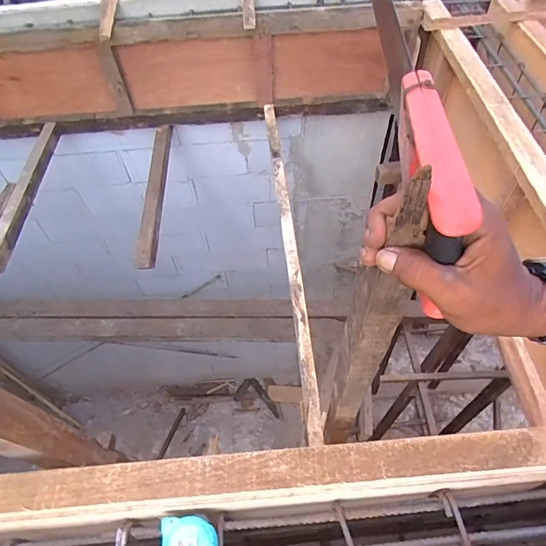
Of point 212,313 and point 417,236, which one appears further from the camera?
point 212,313

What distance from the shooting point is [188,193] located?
215.6 centimetres

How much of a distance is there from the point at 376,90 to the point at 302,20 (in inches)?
15.43

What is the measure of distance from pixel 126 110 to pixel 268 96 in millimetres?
581

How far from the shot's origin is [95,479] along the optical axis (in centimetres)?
63.2

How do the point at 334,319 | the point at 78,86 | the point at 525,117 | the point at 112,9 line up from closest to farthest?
1. the point at 525,117
2. the point at 112,9
3. the point at 78,86
4. the point at 334,319

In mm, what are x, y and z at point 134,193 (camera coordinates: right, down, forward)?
(-696, -403, 2142)

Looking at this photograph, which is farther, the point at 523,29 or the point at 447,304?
the point at 523,29

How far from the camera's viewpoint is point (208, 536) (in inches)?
23.35

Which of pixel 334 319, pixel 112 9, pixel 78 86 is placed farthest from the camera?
pixel 334 319

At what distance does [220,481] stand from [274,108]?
147.7cm

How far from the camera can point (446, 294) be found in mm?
279

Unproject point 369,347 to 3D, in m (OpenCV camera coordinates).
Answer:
(0.102, 0.080, 0.452)

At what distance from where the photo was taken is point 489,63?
129.7 centimetres

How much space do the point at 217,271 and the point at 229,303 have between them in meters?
0.444

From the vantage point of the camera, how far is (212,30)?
1.467 m

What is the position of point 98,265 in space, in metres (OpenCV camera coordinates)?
(-1.023, -0.041, 2.494)

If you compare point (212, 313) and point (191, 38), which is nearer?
point (191, 38)

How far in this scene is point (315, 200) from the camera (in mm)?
2216

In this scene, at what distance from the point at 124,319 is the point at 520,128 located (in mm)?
1921

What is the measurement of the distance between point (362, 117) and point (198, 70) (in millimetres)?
689

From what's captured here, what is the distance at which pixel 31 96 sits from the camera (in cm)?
167.1

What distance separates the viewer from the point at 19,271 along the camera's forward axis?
7.644ft
